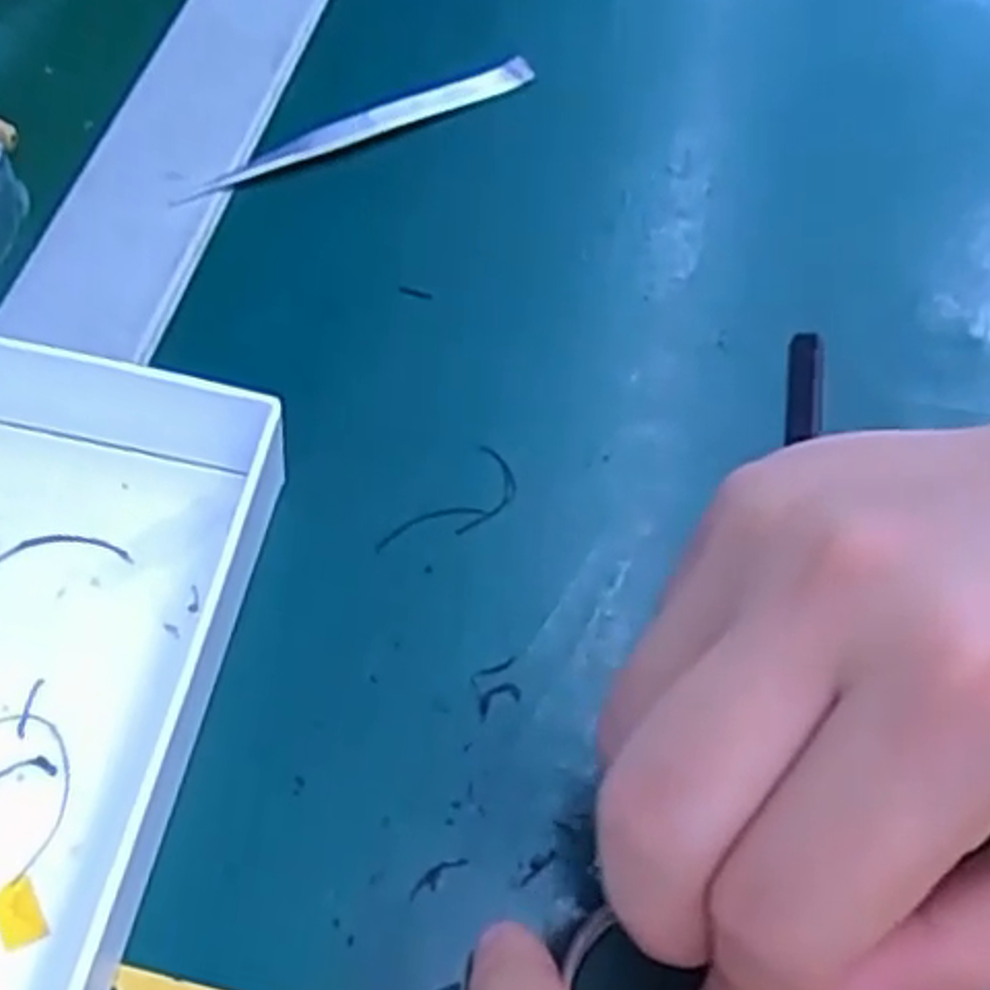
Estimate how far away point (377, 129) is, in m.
0.328
